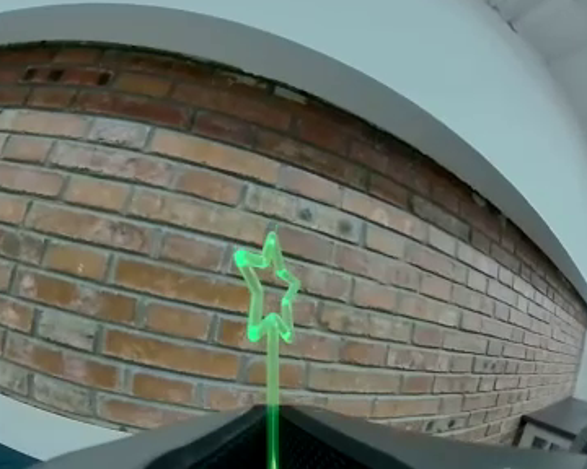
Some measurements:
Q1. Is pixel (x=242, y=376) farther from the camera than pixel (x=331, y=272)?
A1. no

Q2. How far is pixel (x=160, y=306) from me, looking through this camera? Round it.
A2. 34 centimeters

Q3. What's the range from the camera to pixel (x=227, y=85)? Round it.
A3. 46 centimeters

